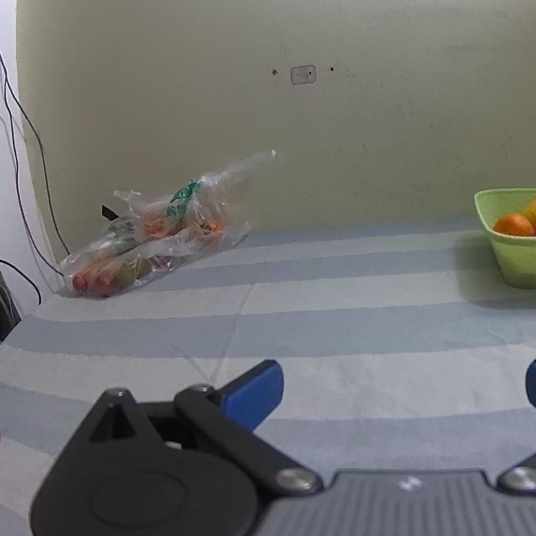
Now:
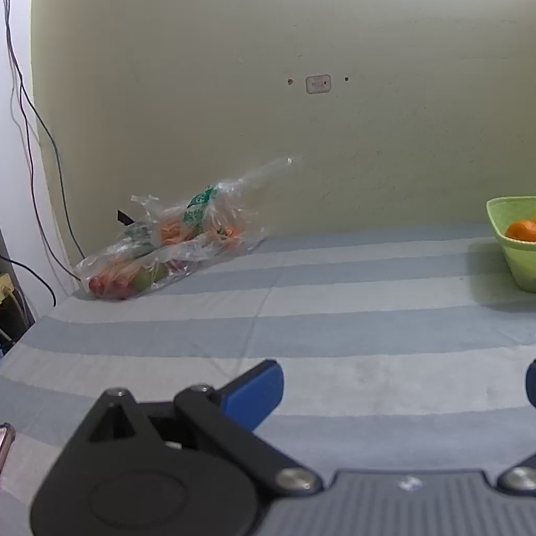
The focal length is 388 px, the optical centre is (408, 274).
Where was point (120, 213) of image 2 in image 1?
[105, 208]
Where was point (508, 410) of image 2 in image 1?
[496, 414]
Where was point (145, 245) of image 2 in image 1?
[129, 240]
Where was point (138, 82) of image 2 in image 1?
[121, 75]
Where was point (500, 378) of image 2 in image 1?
[487, 379]
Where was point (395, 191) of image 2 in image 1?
[381, 183]
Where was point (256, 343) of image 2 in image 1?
[237, 343]
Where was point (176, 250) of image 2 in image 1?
[158, 246]
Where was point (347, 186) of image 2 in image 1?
[332, 179]
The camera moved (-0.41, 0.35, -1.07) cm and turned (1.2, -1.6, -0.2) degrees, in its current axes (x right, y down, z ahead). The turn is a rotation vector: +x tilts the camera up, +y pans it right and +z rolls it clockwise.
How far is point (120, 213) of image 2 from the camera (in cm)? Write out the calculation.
Match in image 1: (105, 208)
Lens distortion: too large to triangulate
Estimated depth ≈ 52.0 cm
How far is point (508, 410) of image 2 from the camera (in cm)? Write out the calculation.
Match in image 1: (496, 414)
Lens distortion: too large to triangulate
Estimated depth ≈ 21.8 cm
